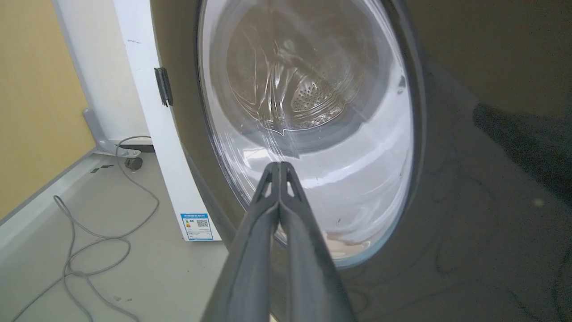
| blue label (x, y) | (196, 225) |
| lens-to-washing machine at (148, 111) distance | 41.1 centimetres |
